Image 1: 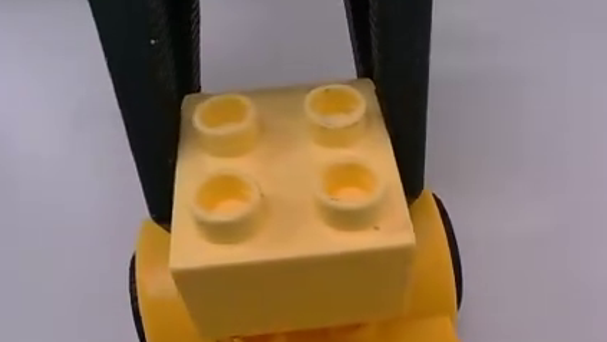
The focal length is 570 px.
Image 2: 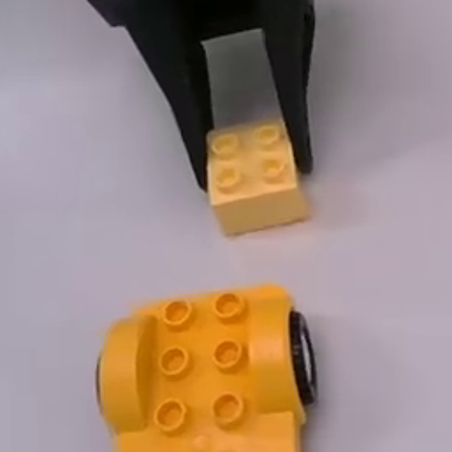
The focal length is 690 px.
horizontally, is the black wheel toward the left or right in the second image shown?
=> Right
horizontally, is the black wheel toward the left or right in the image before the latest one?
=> Right
